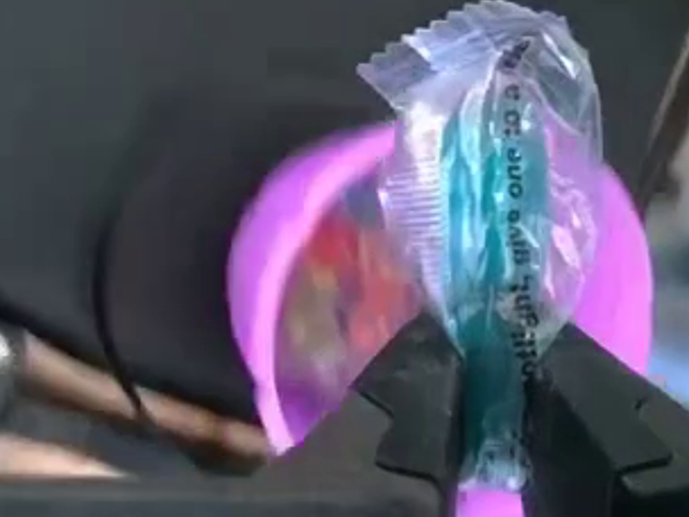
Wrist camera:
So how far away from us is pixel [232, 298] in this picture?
approx. 37.7 centimeters

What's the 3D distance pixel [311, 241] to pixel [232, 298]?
approx. 4.8 centimeters

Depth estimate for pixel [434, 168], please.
approx. 8.7 centimeters

